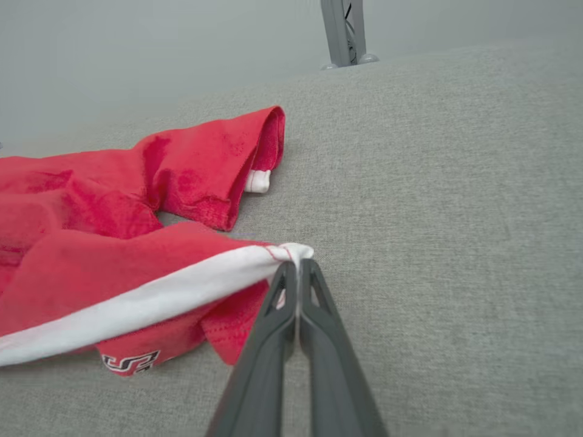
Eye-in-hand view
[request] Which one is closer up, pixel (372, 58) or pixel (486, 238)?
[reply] It's pixel (486, 238).
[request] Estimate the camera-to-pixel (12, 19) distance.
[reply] 57.8 cm.
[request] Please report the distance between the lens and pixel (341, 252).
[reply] Approximately 15.8 cm.
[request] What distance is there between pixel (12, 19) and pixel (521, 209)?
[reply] Straight line: 86.8 cm.
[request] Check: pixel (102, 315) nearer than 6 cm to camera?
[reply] no
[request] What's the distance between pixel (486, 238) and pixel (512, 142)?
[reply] 7.5 cm or so.
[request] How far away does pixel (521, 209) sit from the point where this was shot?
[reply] Around 14.8 cm.
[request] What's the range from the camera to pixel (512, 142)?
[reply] The depth is 17.8 cm.
